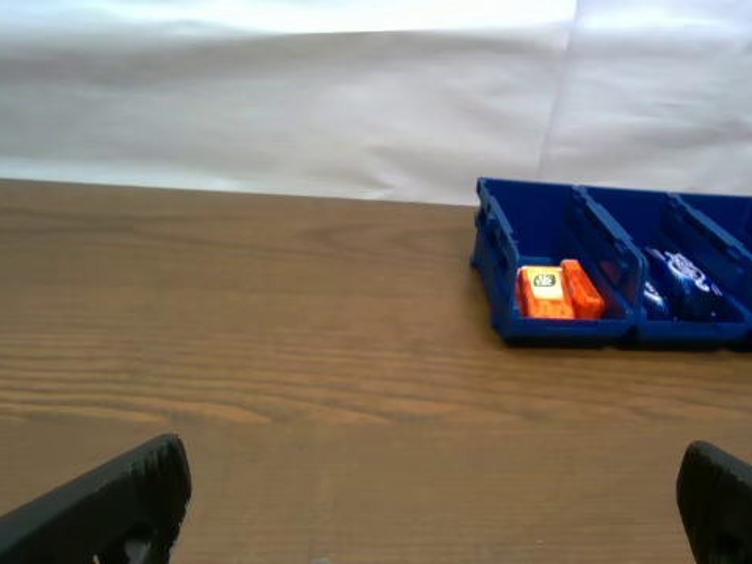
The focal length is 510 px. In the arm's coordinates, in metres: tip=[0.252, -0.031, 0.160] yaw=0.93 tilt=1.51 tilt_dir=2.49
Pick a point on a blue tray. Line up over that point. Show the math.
Blue tray: pixel (547, 224)
Going straight down, the gripper lands: below the image
Offset right in the image: about 0.111 m
Offset up in the image: about 0.406 m
Image right, in the arm's axes = (cos(yaw), sin(yaw)) = (cos(0.93), sin(0.93)) = (0.598, 0.802)
Image up, in the arm's axes = (-sin(yaw), cos(yaw)) = (-0.802, 0.598)
Move = offset right * image right + offset up * image up = 0.111 * (0.598, 0.802) + 0.406 * (-0.802, 0.598) = (-0.259, 0.332) m
Goal = tip + move = (0.252, -0.031) + (-0.259, 0.332) = (-0.007, 0.301) m
Length of the move = sqrt((-0.259)^2 + 0.332^2) = 0.421 m
Already lined up (within 0.02 m)? 0.421 >= 0.02, so no
